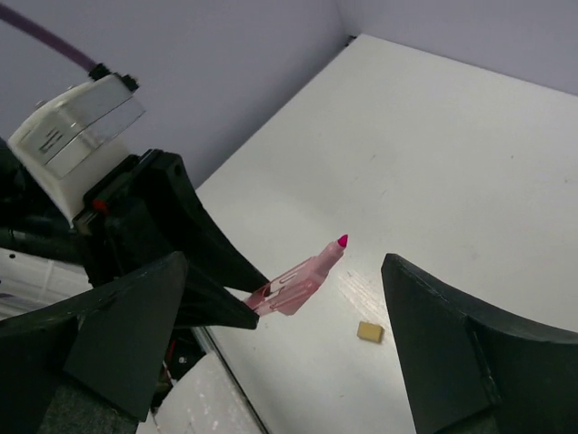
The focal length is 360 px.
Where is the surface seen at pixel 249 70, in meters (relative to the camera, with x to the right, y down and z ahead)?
(-0.092, -0.341, 0.829)

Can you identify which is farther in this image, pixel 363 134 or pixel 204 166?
pixel 204 166

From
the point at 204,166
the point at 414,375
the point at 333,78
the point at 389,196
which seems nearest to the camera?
the point at 414,375

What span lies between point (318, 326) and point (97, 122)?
462 millimetres

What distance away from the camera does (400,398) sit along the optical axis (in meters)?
0.46

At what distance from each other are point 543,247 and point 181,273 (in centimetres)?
50.2

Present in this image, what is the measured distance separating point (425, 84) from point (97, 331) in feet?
2.47

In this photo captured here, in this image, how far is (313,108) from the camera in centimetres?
81.3

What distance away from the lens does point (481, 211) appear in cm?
53.0

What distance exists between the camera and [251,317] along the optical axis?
0.809 ft

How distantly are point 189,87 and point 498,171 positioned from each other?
2.041 ft

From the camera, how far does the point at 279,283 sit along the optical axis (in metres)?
0.24

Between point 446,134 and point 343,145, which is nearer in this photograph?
point 446,134

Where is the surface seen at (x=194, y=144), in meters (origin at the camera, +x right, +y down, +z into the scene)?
(-0.224, -0.172, 0.844)

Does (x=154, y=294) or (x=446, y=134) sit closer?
(x=154, y=294)

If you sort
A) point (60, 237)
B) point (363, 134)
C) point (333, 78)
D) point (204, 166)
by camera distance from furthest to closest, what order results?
1. point (204, 166)
2. point (333, 78)
3. point (363, 134)
4. point (60, 237)

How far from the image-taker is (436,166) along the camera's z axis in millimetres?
601

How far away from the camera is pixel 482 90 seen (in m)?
0.64

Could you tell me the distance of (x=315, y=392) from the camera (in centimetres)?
50.5

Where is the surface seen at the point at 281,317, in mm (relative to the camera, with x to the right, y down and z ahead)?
(-13, 164, 587)

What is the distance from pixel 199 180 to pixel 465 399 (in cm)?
87.7

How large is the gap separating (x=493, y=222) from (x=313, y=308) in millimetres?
299

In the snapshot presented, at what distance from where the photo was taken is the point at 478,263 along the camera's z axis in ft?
1.62
